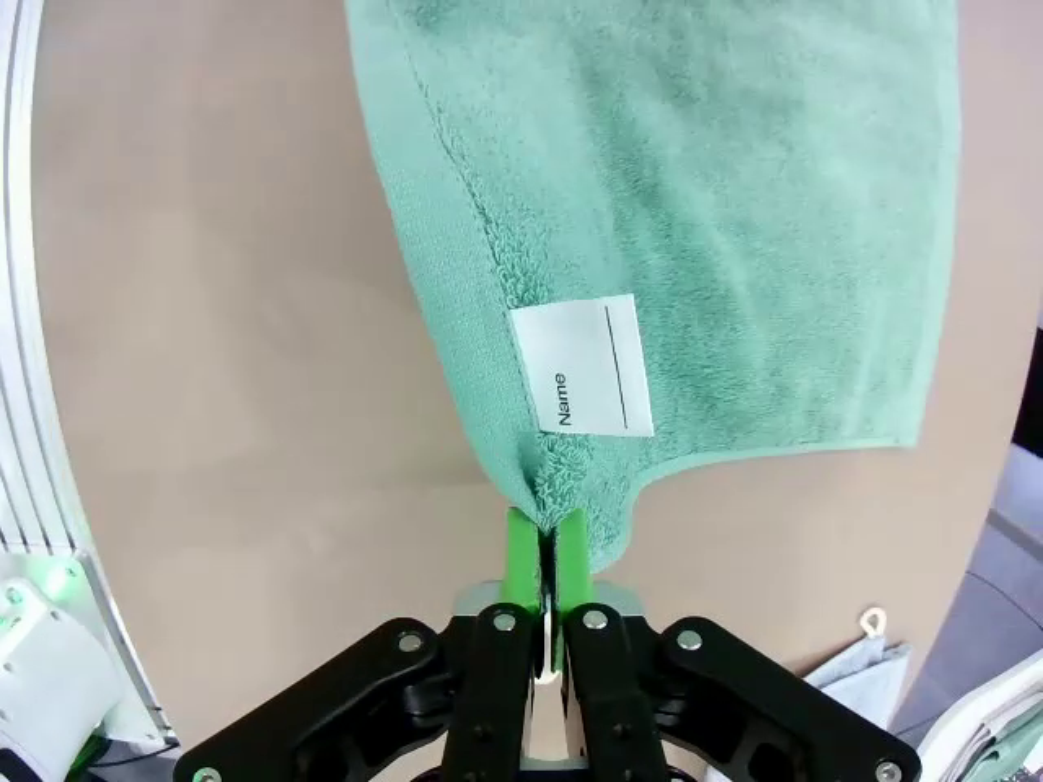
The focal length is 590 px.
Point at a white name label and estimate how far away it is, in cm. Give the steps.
Location: (582, 367)
Endpoints: (527, 380), (643, 363)
Apparent size = √((643 − 527)² + (380 − 363)²) = 117 px
Actual size ≈ 2.9 cm
Distance from the camera = focal length × actual size ÷ apparent size = 590 × 2.9 ÷ 117 = 14.6 cm
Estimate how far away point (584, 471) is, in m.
0.150
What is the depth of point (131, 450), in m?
0.236
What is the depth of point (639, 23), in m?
0.206
